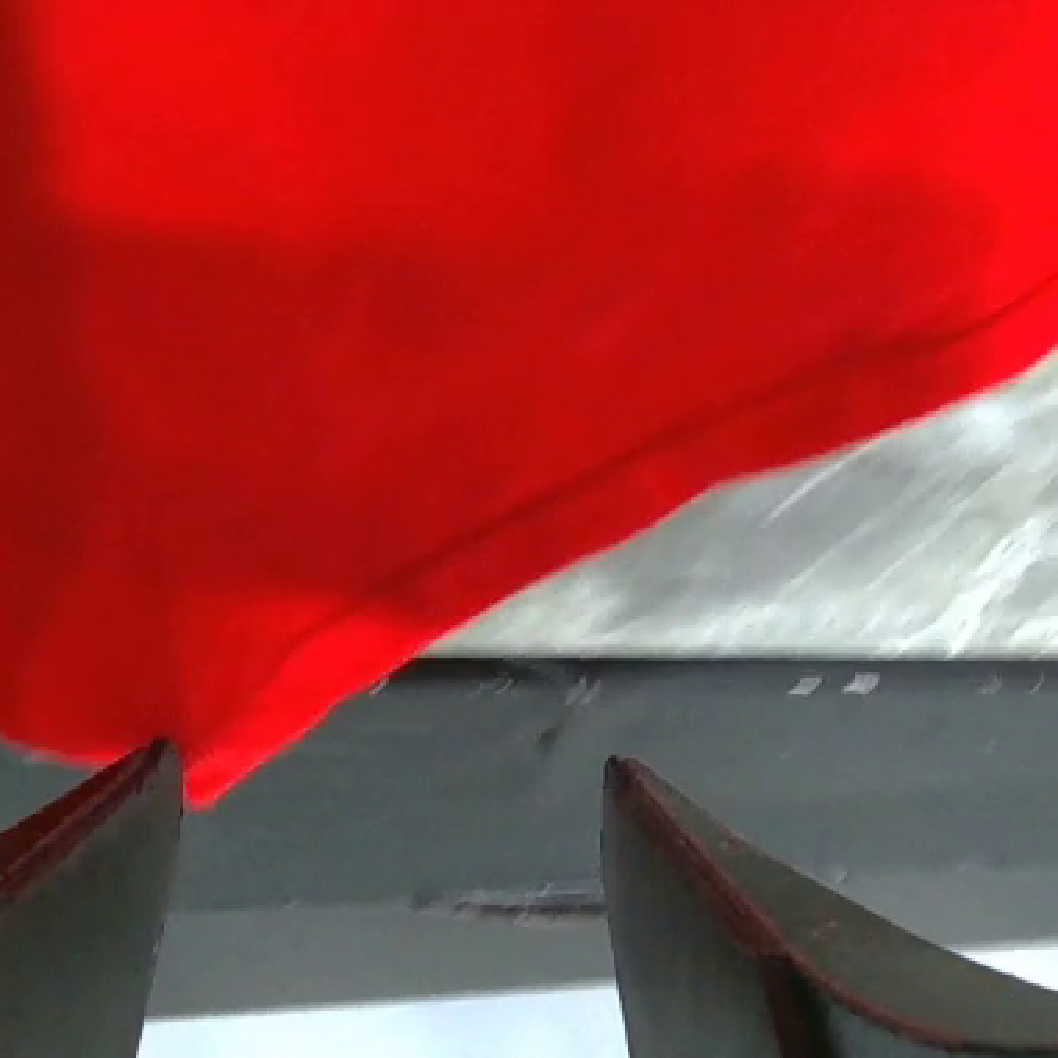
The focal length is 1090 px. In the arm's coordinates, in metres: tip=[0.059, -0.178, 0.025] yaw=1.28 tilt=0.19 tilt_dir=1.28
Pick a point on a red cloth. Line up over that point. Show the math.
Red cloth: pixel (234, 317)
Where the gripper would land: (372, 685)
Offset right in the picture ≈ -0.012 m
Offset up in the picture ≈ 0.061 m
Picture right, in the arm's axes = (cos(yaw), sin(yaw)) = (cos(1.28), sin(1.28)) = (0.287, 0.958)
Picture up, in the arm's axes = (-sin(yaw), cos(yaw)) = (-0.958, 0.287)
Move = offset right · picture right + offset up · picture up = -0.012 · (0.287, 0.958) + 0.061 · (-0.958, 0.287) = (-0.062, 0.006) m
Goal = tip + move = (0.059, -0.178) + (-0.062, 0.006) = (-0.003, -0.172) m
Distance to move = √((-0.062)² + 0.006²) = 0.062 m
Lined up to begin with (within 0.02 m)? 0.062 ≥ 0.02, so no
